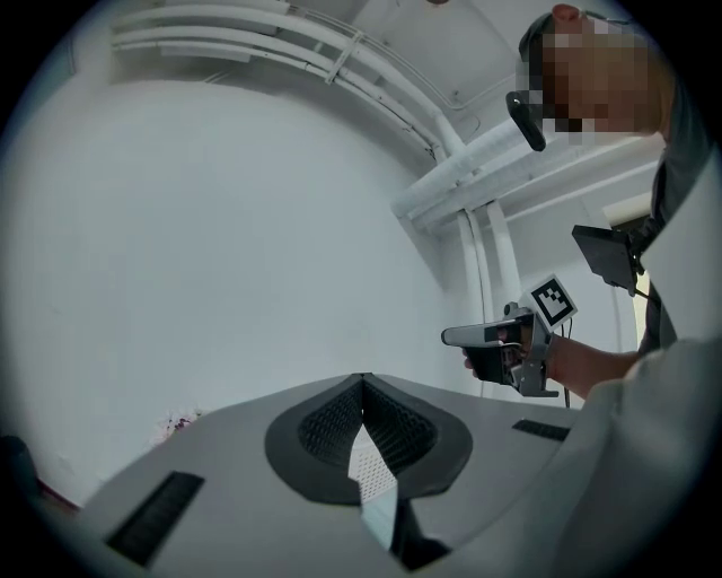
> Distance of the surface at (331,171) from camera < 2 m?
Yes.
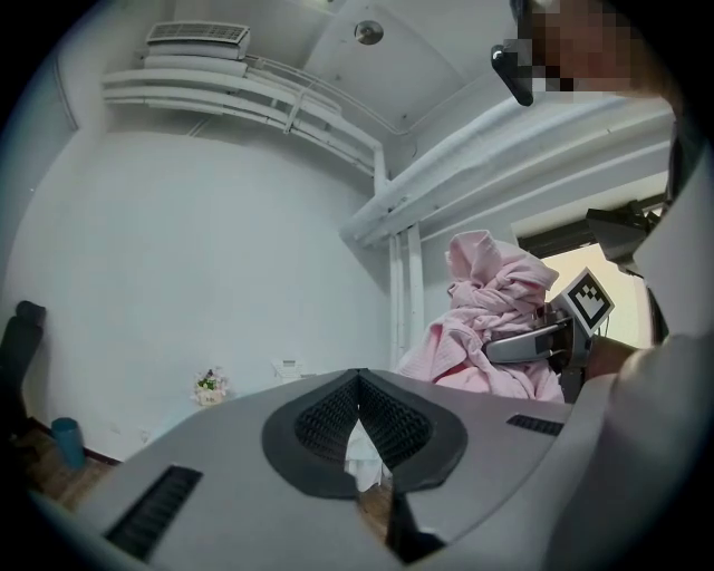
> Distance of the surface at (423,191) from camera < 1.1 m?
Yes.
